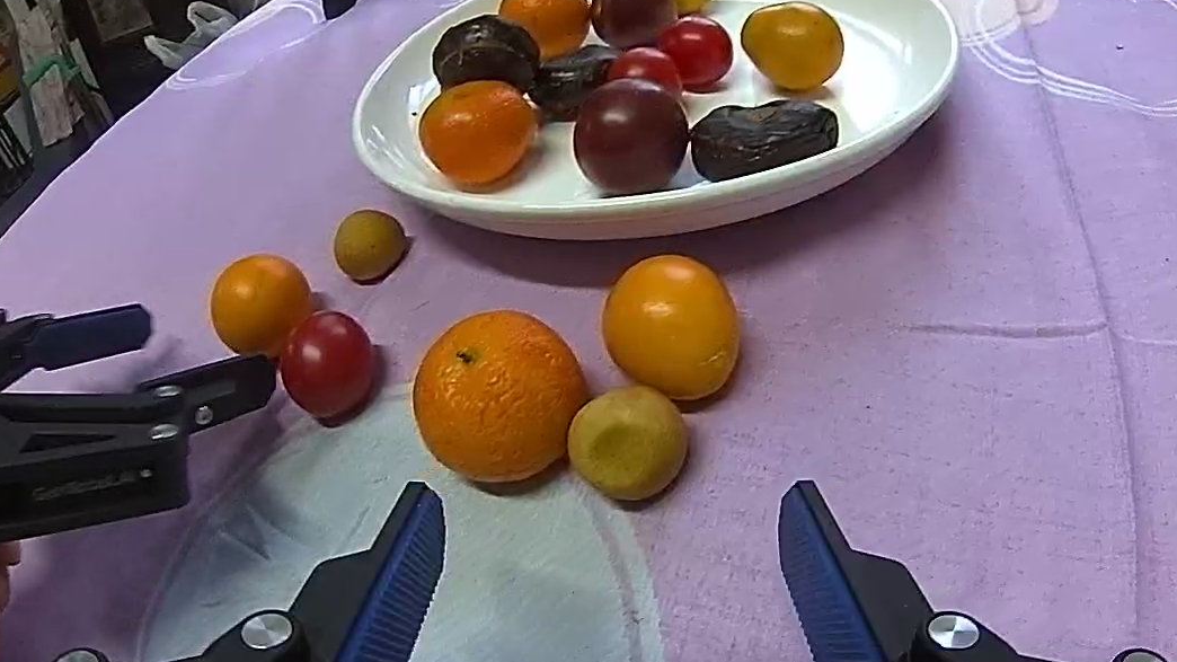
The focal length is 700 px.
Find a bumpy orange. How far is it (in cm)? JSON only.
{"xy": [499, 388], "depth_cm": 15.9}
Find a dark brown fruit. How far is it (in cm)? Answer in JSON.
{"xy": [737, 139], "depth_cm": 20.3}
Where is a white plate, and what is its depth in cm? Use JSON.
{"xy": [894, 78], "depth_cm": 25.3}
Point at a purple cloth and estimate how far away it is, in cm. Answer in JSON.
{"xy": [1151, 352], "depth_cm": 15.6}
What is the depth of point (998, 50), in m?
0.268
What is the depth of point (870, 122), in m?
0.240
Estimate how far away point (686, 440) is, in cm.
16.2
